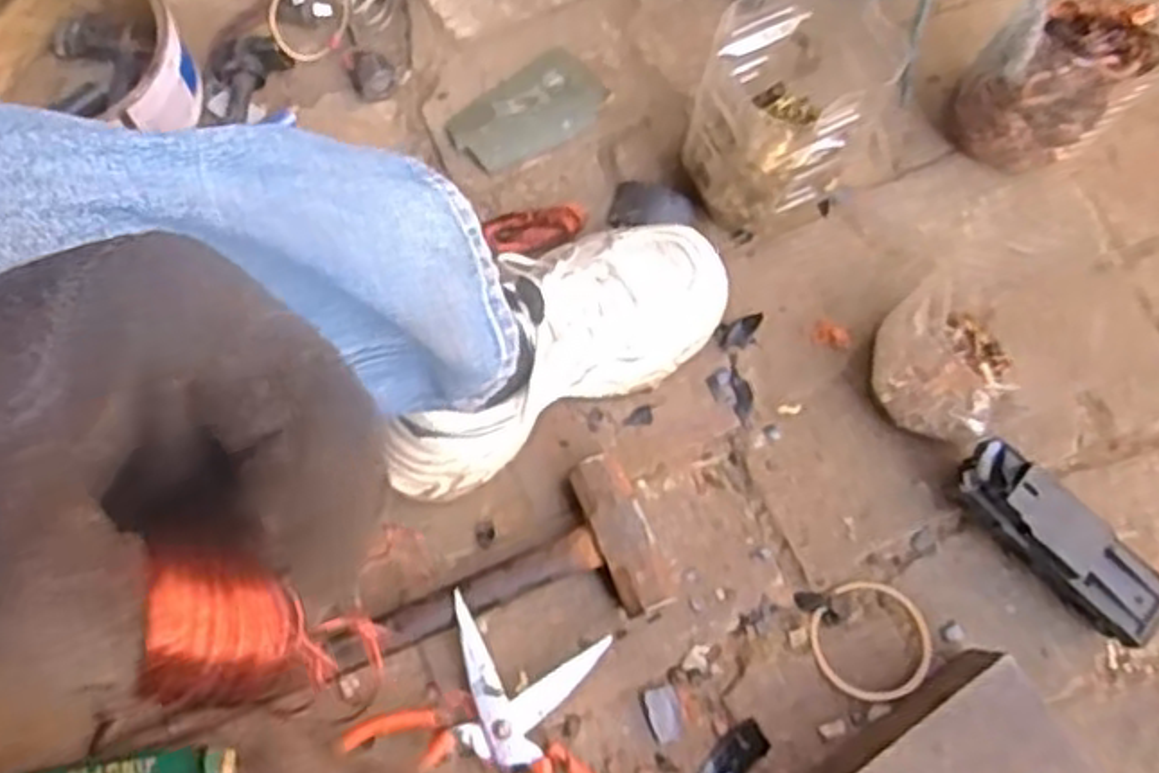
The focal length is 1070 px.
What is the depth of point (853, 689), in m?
0.662
